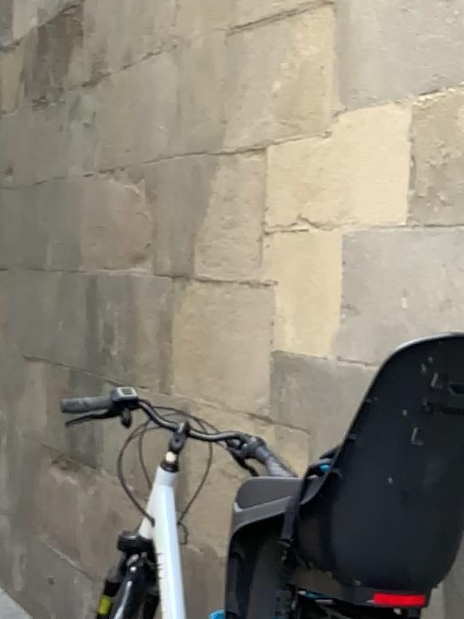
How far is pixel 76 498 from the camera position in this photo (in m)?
4.46

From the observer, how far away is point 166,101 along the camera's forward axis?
382cm

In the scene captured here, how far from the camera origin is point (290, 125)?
3086 mm

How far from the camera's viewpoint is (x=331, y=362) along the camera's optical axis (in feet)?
9.45

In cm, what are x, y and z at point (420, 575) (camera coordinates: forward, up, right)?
(215, -45, 32)

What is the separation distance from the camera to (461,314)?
2424 mm

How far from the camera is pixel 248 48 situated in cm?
330

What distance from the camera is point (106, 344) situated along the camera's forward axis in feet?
14.1

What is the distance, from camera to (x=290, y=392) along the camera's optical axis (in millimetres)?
3071

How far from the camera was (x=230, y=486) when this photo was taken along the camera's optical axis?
3.37 metres
